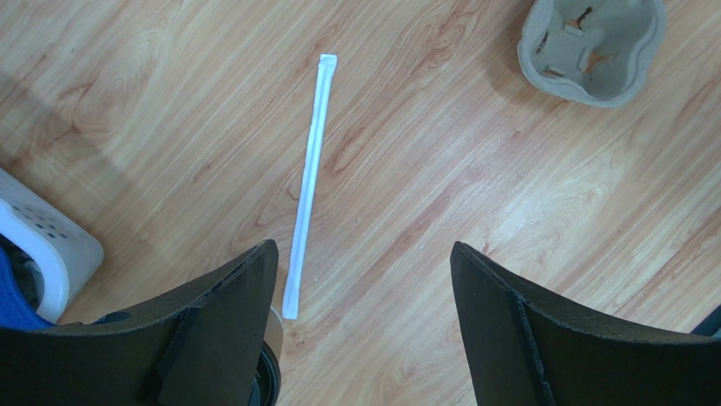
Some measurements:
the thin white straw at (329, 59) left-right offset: 3.3 centimetres left
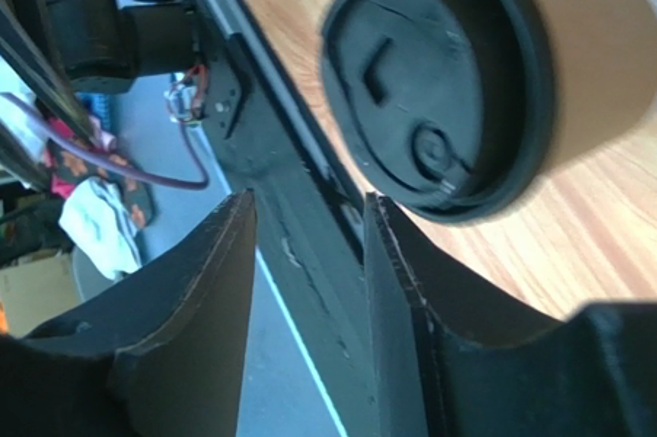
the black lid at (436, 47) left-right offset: 3.5 centimetres right
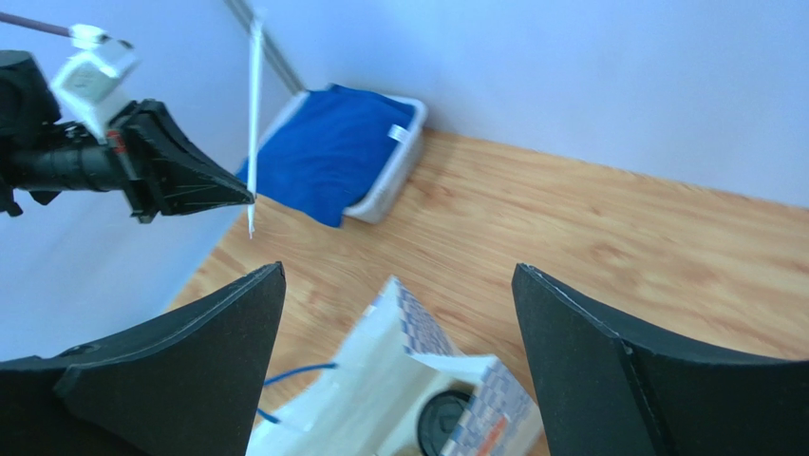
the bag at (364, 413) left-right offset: 4.0 centimetres left
